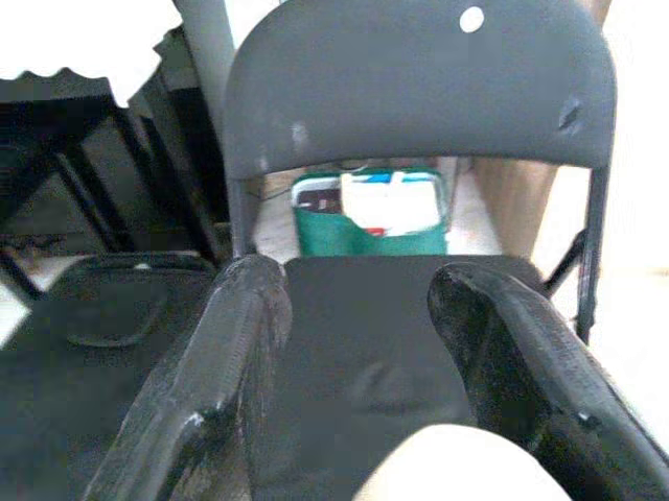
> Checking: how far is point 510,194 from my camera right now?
109.2 cm
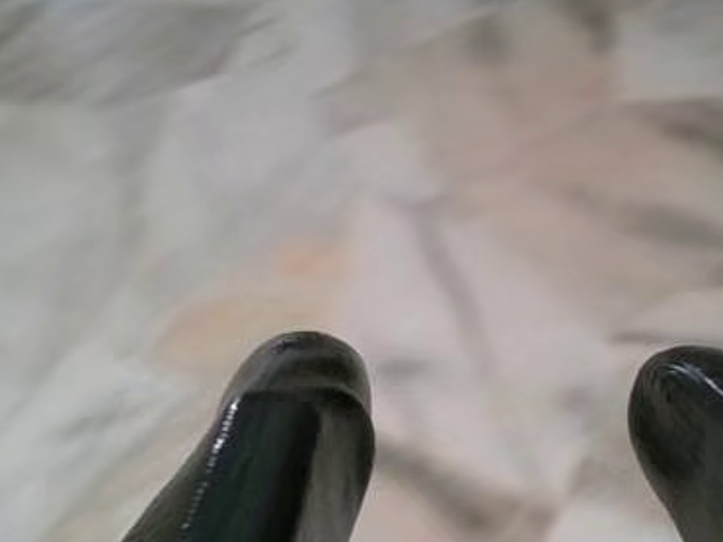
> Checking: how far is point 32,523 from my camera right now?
91.8 cm
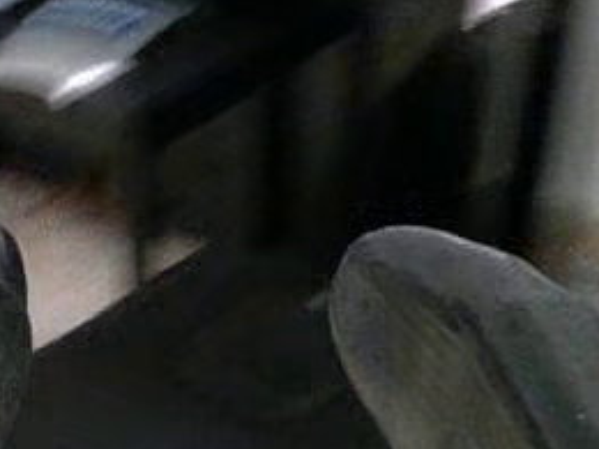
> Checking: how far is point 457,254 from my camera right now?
8.9 cm
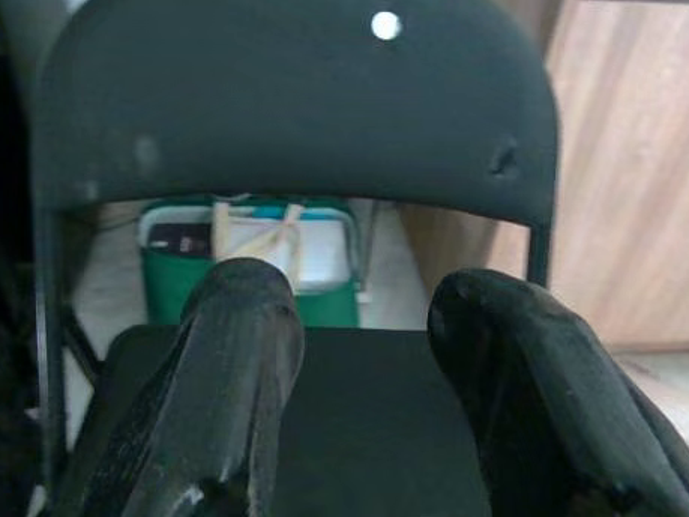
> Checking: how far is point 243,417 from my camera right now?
6.2 cm
